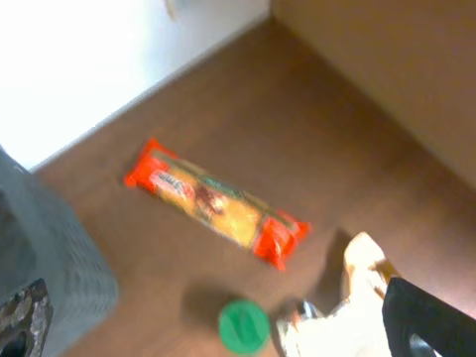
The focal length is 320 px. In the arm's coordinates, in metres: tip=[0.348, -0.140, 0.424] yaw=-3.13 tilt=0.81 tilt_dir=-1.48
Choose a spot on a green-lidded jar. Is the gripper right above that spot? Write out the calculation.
Green-lidded jar: at (243, 318)
Where the gripper would land: (241, 303)
Error right in the picture: about 0.003 m
Error up in the picture: about -0.018 m
Picture right, in the arm's axes = (cos(yaw), sin(yaw)) = (cos(-3.13), sin(-3.13)) = (-1.000, -0.012)
Picture up, in the arm's axes = (-sin(yaw), cos(yaw)) = (0.012, -1.000)
Move = error right * picture right + error up * picture up = 0.003 * (-1.000, -0.012) + (-0.018) * (0.012, -1.000) = (-0.003, 0.018) m
Target = tip + move = (0.348, -0.140) + (-0.003, 0.018) = (0.345, -0.122) m
Distance to move = sqrt((-0.003)^2 + 0.018^2) = 0.018 m
Lined up (within 0.02 m)? 0.018 < 0.02, so yes
